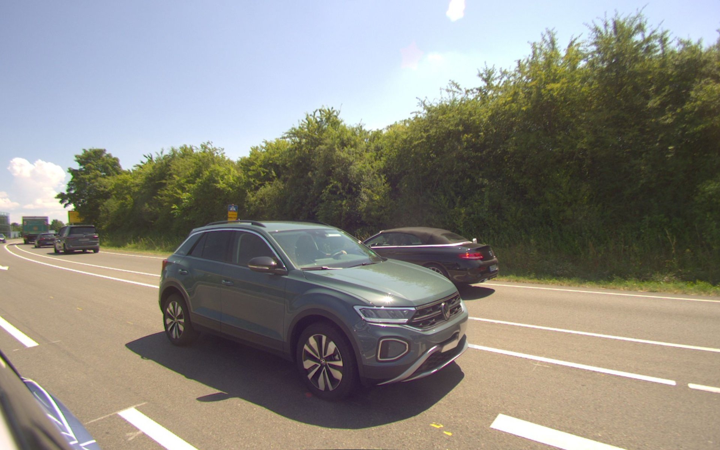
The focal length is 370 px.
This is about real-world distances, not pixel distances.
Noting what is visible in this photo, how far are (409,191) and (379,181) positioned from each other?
1359 mm

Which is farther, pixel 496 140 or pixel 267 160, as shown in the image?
pixel 267 160

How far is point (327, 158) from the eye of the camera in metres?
18.1

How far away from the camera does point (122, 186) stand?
137 ft

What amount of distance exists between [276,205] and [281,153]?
171 inches

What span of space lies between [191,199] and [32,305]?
21125 mm

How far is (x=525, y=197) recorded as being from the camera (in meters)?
14.1

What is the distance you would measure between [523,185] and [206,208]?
21.8 metres

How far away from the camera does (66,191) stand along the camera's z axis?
48910 mm

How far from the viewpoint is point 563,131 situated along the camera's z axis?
11836 millimetres

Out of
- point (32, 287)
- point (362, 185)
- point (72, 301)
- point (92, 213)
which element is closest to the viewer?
point (72, 301)

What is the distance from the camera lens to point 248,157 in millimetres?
24281

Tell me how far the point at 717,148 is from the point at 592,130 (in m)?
3.16

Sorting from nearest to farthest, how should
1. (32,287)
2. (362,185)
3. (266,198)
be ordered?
(32,287), (362,185), (266,198)

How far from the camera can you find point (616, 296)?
729 cm

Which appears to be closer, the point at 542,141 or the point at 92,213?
the point at 542,141

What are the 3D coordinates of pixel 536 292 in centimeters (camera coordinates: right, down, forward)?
(381, 139, 785)

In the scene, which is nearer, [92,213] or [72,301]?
[72,301]

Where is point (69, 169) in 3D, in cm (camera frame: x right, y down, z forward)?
(-3762, -695, 4946)

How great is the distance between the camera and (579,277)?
31.5ft

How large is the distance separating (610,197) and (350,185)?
34.7 feet

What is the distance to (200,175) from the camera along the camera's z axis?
85.5ft

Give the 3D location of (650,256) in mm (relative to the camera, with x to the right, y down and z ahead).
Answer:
(8241, 886, 10425)
